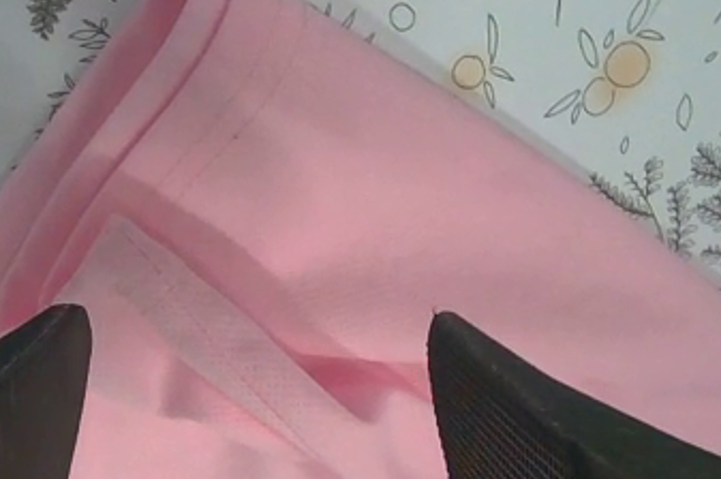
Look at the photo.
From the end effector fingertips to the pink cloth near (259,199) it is 5 cm.
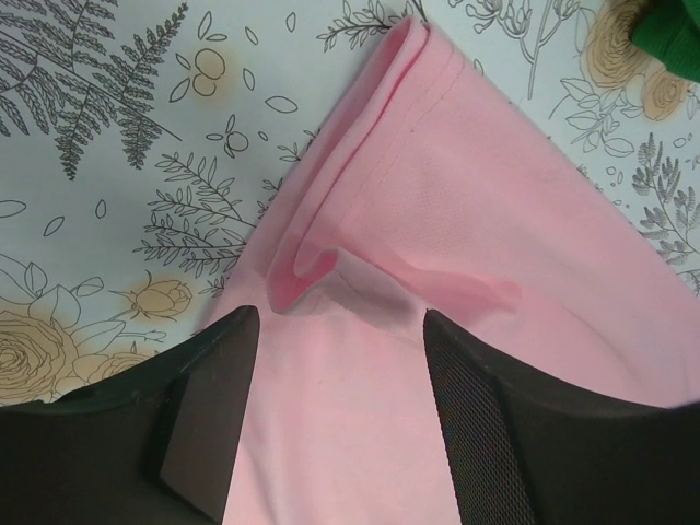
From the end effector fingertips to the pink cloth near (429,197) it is 6 cm.
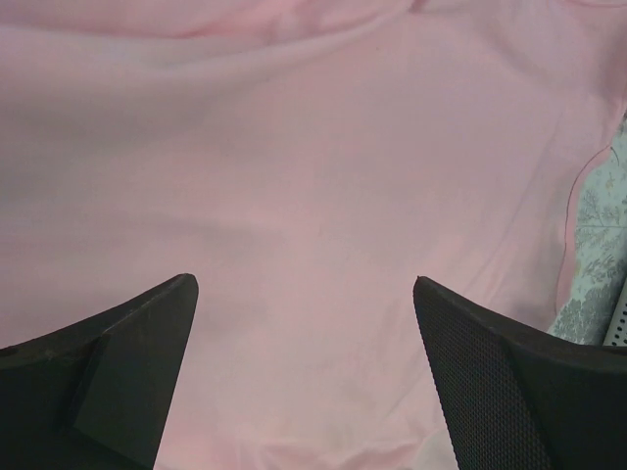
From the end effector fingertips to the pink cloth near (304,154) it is 12 cm.
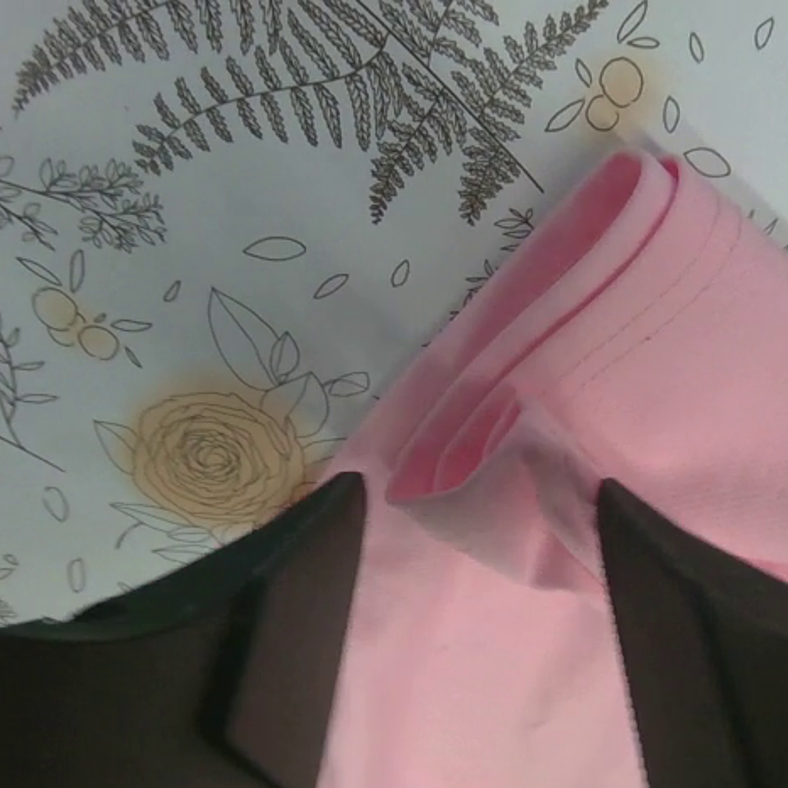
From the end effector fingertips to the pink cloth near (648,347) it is 5 cm.
